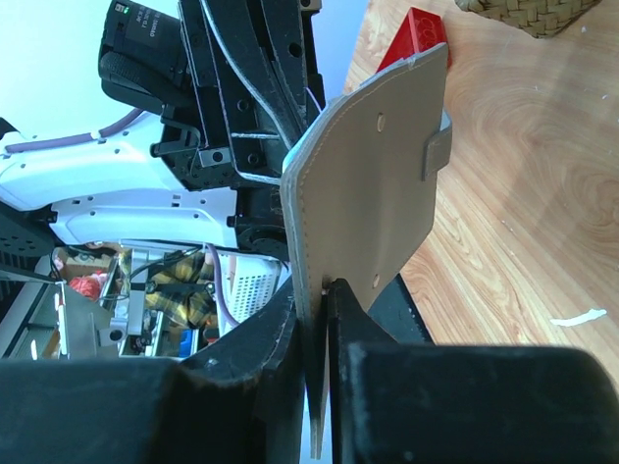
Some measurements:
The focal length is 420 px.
how far from the grey outer cover at 367,184 are the gripper tips right now
(in metres)
=> 0.038
